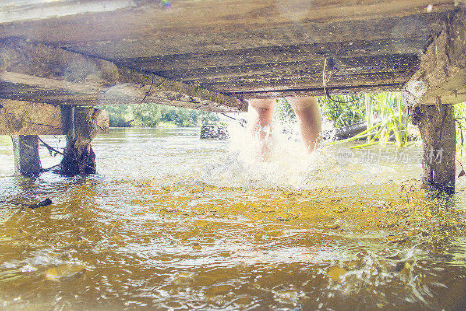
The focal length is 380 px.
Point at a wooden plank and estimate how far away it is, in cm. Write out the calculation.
Location: (259, 37)
Opposite edges: (11, 33), (444, 19)
Apparent size = √((444 - 11)² + (33 - 19)²) = 433 px
Actual size ≈ 110.0 cm
Distance from the camera = focal length · actual size / apparent size = 380 · 110.0 / 433 = 96.5 cm
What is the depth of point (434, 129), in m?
1.309
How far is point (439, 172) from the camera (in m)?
1.319
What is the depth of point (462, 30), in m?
0.838
